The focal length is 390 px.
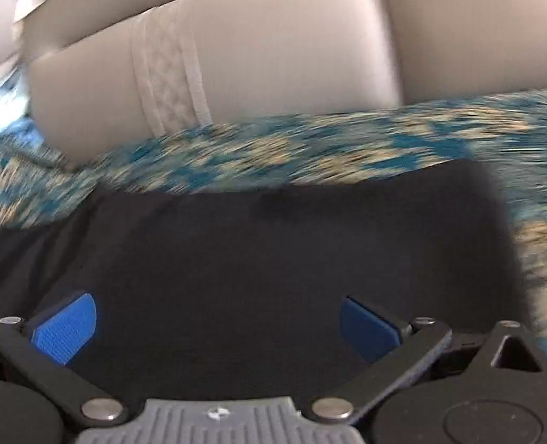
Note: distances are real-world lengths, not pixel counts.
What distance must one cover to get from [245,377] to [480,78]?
506 millimetres

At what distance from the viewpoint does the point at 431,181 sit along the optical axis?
9.47 inches

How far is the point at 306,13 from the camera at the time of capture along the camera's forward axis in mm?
501

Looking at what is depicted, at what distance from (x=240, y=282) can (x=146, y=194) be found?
0.457ft

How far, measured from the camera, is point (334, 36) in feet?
1.655

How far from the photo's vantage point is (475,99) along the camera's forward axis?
1.370ft

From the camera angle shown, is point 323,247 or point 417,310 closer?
point 417,310

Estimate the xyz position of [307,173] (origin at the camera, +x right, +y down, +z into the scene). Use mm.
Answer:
(29, -40, 332)

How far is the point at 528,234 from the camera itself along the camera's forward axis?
19.8 cm

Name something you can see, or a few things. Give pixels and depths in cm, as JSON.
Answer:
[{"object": "pants", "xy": [250, 264], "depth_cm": 24.3}]

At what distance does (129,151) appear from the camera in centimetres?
60.3

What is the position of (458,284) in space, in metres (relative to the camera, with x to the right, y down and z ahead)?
(0.097, 0.033, 0.187)

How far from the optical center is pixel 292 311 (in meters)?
0.210

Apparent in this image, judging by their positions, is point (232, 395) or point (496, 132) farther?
point (496, 132)

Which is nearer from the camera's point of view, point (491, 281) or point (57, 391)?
point (57, 391)

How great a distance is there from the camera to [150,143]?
593 mm

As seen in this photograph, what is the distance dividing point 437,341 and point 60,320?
9.5 cm

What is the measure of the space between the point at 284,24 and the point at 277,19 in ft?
0.041
